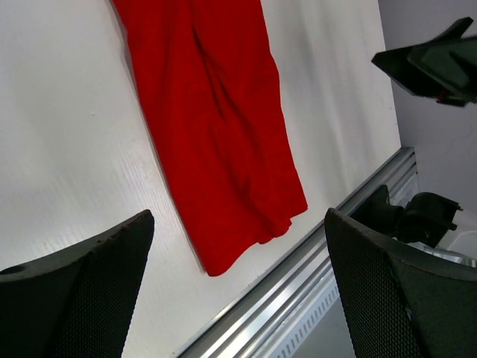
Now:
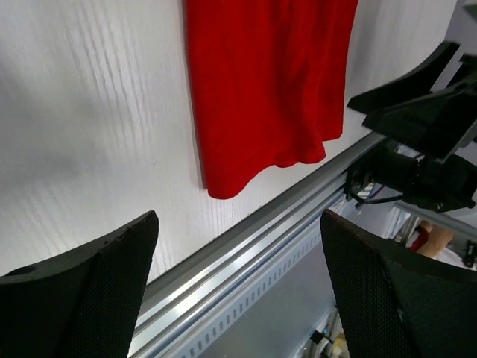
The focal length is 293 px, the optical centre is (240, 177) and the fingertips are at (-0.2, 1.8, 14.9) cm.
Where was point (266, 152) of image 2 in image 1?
[245, 236]
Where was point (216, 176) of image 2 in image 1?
[209, 261]
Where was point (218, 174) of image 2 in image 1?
[211, 258]
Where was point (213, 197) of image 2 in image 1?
[212, 276]
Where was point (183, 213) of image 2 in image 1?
[194, 292]
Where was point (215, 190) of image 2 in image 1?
[212, 271]
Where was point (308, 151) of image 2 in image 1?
[273, 228]
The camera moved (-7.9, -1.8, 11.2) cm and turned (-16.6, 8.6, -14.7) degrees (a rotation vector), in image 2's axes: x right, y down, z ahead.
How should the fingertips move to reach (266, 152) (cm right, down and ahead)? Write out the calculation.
Same point in image 1: (245, 236)
Lens distortion: small
Corrected for the turn = (245, 236) rotated by (16.6, -8.6, 14.7) degrees = (197, 145)
Shift in x = 197 − 266 = -69 px
Pixels from centre = 197 − 240 = -43 px
Depth = (focal length × move right − pixels from centre × move ahead) ÷ shift = (293 × (-7.9) − (-43) × 11.2) ÷ (-69) = (-2314.7 − (-481.6)) ÷ (-69) = -1833.1 ÷ (-69) = 26.6 cm
Right of the camera = (x − centre x) × depth ÷ focal length = (266 − 240) × 26.6 ÷ 293 = 2.4 cm
Down from the camera = (y − centre y) × depth ÷ focal length = (152 − 177) × 26.6 ÷ 293 = -2.3 cm
Offset = (right, down, depth) − fingertips = (2.4, -2.3, 26.6) − (-0.2, 1.8, 14.9) = (2.6, -4.1, 11.7) cm
Between the fingers? no
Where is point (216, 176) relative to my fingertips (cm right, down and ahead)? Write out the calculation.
Same point in image 1: (209, 261)
Lens distortion: small
Corrected for the turn = (209, 261) rotated by (16.6, -8.6, 14.7) degrees = (156, 160)
Shift in x = 156 − 216 = -60 px
Pixels from centre = 156 − 240 = -84 px
Depth = (focal length × move right − pixels from centre × move ahead) ÷ shift = (293 × (-7.9) − (-84) × 11.2) ÷ (-60) = (-2314.7 − (-940.8)) ÷ (-60) = -1373.9 ÷ (-60) = 22.9 cm
Right of the camera = (x − centre x) × depth ÷ focal length = (216 − 240) × 22.9 ÷ 293 = -1.9 cm
Down from the camera = (y − centre y) × depth ÷ focal length = (176 − 177) × 22.9 ÷ 293 = -0.1 cm
Offset = (right, down, depth) − fingertips = (-1.9, -0.1, 22.9) − (-0.2, 1.8, 14.9) = (-1.7, -1.9, 8.0) cm
Between the fingers? no
